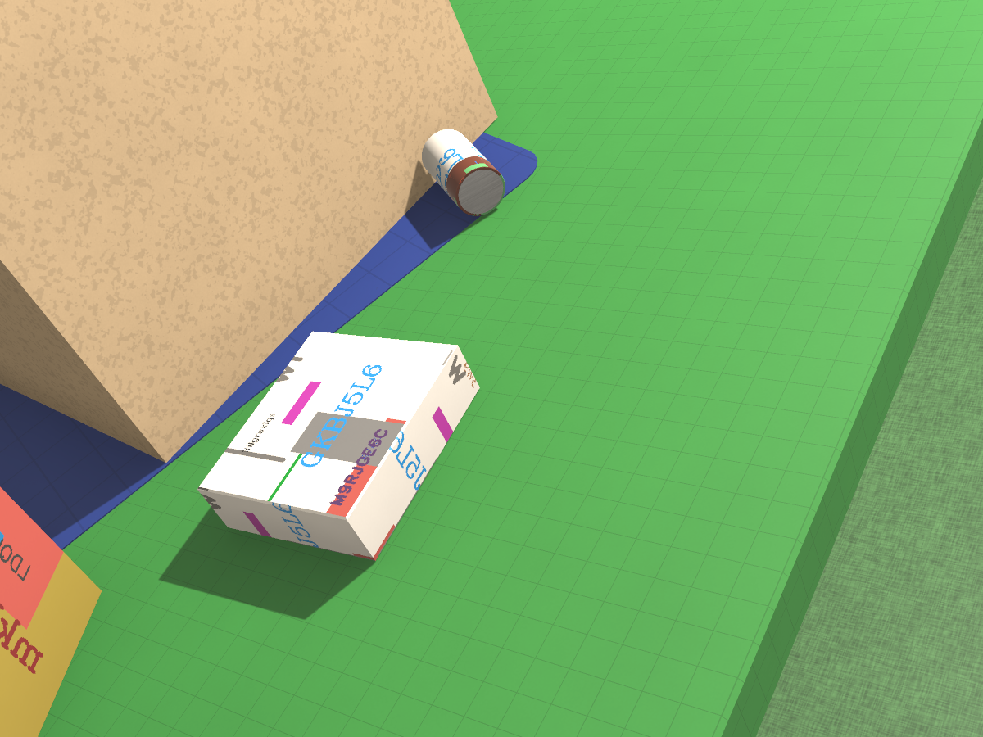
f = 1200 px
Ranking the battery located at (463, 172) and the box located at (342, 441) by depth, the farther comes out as the battery.
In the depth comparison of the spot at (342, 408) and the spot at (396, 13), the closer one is the spot at (342, 408).
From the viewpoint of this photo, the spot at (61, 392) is 57cm away.
